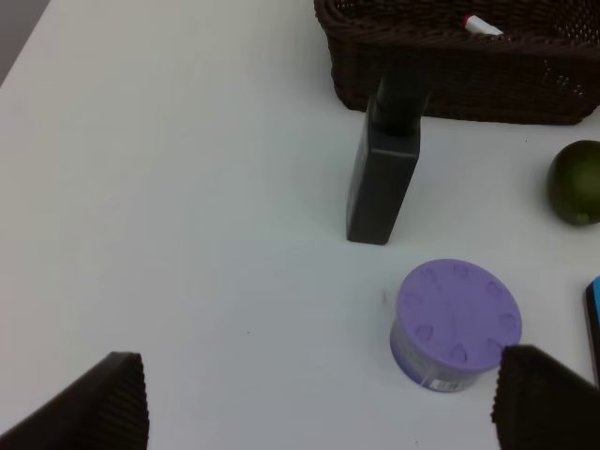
Picture-wise, is the dark basket at pixel (534, 74) up or down from the purple-lidded tub at pixel (457, 313)?

up

Name the horizontal side of the gripper, as seen in the picture, where the purple-lidded tub at pixel (457, 313) is.

right

would sliding the dark basket at pixel (534, 74) to the right take it further from the gripper?

yep

